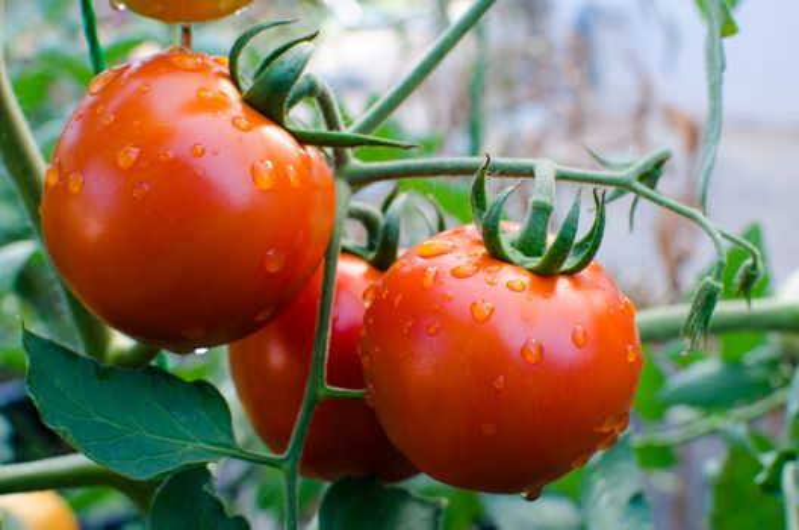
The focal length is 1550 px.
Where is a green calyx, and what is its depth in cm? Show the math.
Location: (291, 88)
Edges: (236, 40), (413, 147)
Size in pixels = sqrt((413 - 236)^2 + (147 - 40)^2) = 207 px
Physical size: about 4.9 cm
Distance = focal length * physical size / size in pixels = 1550 * 4.9 / 207 = 36.7 cm
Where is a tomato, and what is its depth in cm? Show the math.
Location: (183, 203)
Edges: (90, 85), (271, 315)
Size in pixels = sqrt((271 - 90)^2 + (315 - 85)^2) = 293 px
Physical size: about 6.7 cm
Distance = focal length * physical size / size in pixels = 1550 * 6.7 / 293 = 35.4 cm
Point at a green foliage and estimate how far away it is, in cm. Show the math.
Location: (127, 412)
Edges: (27, 377), (239, 452)
Size in pixels = sqrt((239 - 27)^2 + (452 - 377)^2) = 225 px
Physical size: about 5.4 cm
Distance = focal length * physical size / size in pixels = 1550 * 5.4 / 225 = 37.2 cm
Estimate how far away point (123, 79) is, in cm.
36.7
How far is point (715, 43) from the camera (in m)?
0.408
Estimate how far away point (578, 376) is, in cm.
36.2
